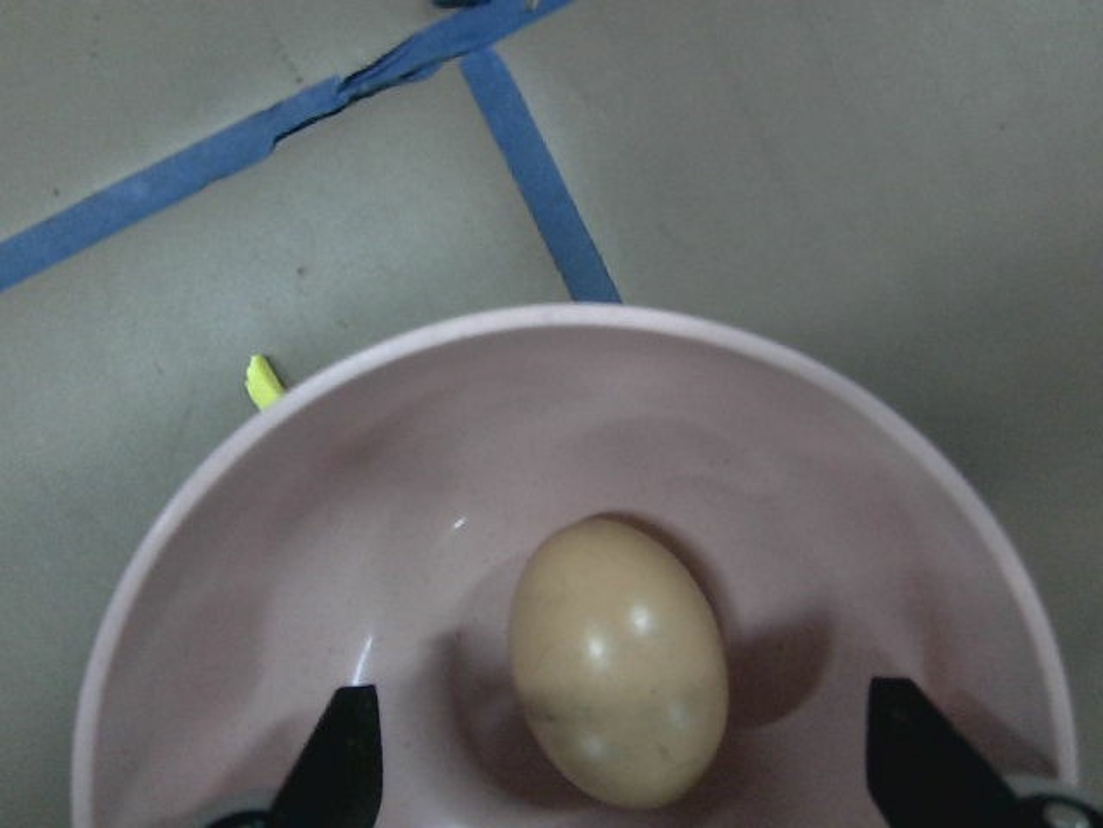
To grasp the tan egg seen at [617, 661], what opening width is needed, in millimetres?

The tan egg seen at [617, 661]: about 54 mm.

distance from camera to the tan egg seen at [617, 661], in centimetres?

15.4 cm from the camera.

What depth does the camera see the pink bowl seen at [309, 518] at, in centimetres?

Depth: 15.5 cm.

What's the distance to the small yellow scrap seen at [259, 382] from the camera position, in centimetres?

Approximately 18.2 cm.

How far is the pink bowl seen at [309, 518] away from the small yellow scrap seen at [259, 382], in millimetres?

Straight line: 44 mm.

